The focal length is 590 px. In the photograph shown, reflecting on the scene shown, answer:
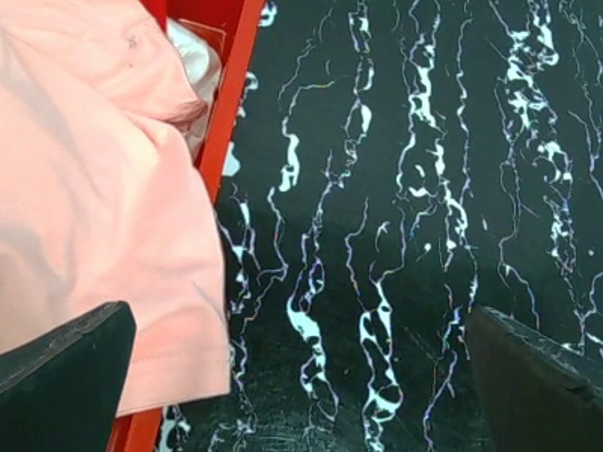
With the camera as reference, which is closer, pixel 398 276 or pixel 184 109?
pixel 184 109

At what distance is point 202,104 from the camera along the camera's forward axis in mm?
393

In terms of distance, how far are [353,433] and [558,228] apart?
257 millimetres

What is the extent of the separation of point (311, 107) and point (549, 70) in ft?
0.844

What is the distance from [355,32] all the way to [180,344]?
35.0cm

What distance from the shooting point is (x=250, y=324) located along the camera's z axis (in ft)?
1.321

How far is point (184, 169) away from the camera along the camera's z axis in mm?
347

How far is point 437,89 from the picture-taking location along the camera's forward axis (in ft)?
1.738

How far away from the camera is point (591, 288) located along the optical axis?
48.6cm

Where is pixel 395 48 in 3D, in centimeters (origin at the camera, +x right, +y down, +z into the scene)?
(8.5, -16.0, 53.5)

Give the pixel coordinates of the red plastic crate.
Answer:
(226,59)

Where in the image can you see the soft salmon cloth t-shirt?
[5, 166]

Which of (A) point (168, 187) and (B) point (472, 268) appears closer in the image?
(A) point (168, 187)

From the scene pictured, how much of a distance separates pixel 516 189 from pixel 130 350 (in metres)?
0.430

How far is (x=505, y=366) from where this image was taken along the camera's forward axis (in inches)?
4.83

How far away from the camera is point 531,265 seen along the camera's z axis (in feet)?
1.573

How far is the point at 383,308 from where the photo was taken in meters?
0.432

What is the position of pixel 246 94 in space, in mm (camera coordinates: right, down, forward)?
(-44, -106, 476)

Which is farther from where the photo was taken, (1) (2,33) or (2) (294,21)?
(2) (294,21)
